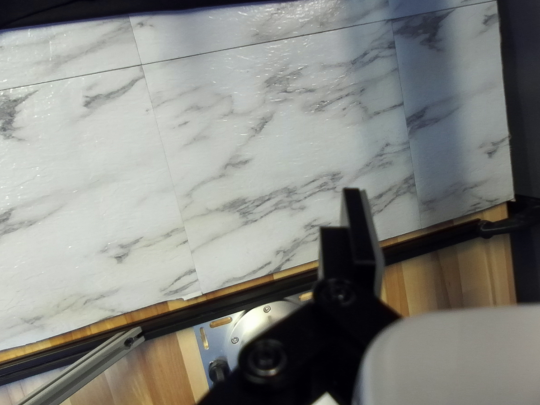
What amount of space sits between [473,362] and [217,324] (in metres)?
0.55

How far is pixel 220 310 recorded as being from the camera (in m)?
0.59

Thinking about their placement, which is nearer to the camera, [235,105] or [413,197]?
[235,105]

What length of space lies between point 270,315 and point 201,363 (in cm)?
11.2

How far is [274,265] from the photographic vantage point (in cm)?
60.2

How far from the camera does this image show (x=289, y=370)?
94mm

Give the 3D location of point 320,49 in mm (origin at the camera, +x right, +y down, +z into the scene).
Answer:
(61, -183, 566)

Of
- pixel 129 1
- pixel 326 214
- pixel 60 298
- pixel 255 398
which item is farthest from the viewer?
pixel 326 214

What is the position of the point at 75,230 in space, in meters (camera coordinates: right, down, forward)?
(-0.214, 0.031, 0.541)

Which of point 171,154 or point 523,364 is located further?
point 171,154

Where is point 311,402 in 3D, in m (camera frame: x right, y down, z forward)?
(0.009, 0.044, 0.105)

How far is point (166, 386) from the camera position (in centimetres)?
60.4

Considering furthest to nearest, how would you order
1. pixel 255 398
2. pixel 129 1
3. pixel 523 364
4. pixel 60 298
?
1. pixel 60 298
2. pixel 129 1
3. pixel 255 398
4. pixel 523 364

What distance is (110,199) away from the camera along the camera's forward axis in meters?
0.54

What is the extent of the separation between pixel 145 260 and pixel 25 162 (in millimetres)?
165

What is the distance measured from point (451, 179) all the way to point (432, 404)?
24.39 inches

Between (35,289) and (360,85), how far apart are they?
44.6 centimetres

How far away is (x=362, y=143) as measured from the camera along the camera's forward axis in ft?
1.97

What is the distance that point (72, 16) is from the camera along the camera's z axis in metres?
0.50

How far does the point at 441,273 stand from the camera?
670 mm

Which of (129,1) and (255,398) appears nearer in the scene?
(255,398)

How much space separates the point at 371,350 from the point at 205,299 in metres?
0.53

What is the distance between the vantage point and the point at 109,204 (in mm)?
543
